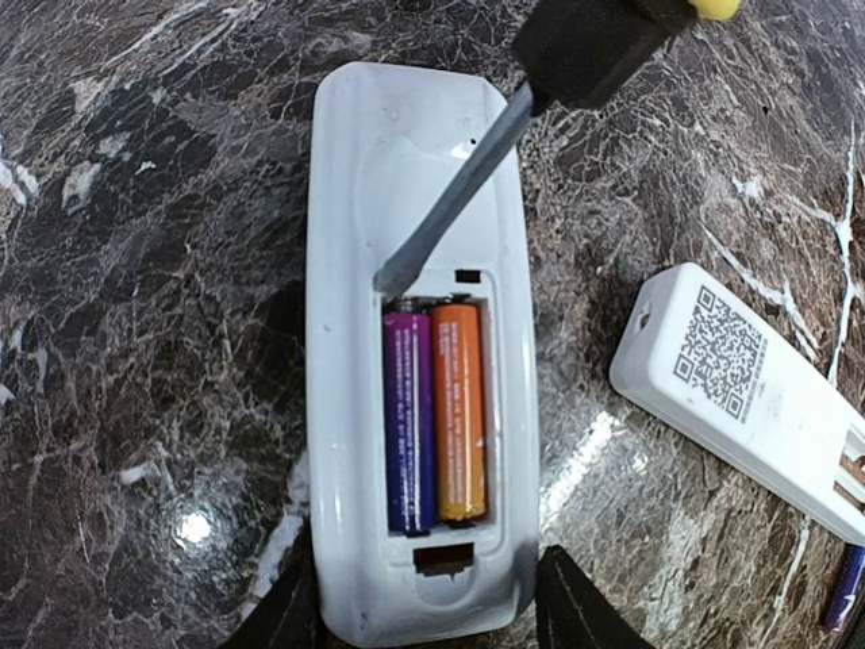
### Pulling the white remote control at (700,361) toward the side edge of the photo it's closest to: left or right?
right

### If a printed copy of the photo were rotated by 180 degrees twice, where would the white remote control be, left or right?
right

